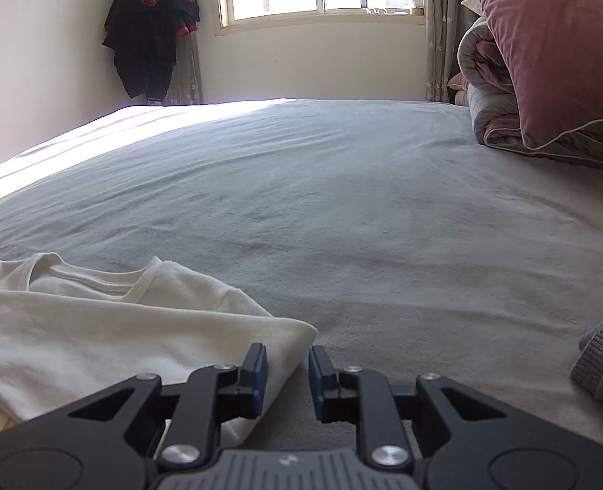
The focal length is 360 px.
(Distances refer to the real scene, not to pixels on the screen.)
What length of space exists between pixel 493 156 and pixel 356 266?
0.43 metres

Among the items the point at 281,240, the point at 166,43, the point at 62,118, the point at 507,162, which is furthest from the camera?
the point at 166,43

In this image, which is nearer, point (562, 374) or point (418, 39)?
point (562, 374)

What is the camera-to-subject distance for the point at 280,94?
7.562 feet

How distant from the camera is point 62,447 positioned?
0.153ft

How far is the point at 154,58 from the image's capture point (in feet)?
6.43

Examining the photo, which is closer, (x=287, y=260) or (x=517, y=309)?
(x=517, y=309)

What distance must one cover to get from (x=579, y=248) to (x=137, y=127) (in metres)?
1.19

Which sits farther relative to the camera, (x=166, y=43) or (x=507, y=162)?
(x=166, y=43)

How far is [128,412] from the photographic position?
6.4cm

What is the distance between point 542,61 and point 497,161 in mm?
189

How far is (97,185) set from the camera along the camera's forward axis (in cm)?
50.6

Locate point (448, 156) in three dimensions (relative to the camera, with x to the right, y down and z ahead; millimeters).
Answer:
(231, -142, 518)

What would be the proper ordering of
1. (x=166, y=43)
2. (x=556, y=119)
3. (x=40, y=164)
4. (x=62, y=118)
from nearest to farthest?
(x=556, y=119), (x=40, y=164), (x=62, y=118), (x=166, y=43)

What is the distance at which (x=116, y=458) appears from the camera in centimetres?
4.8

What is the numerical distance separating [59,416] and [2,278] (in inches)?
12.82

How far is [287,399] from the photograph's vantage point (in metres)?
0.15

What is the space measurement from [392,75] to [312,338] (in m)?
2.25

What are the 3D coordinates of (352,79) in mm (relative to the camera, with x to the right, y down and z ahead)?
(335, -1074, 2122)

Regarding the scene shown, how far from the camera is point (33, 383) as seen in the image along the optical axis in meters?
0.15

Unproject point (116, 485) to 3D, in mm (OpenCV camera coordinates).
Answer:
(-29, 38, 41)

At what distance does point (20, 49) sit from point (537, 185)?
2.35 m

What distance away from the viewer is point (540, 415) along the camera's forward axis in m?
0.13
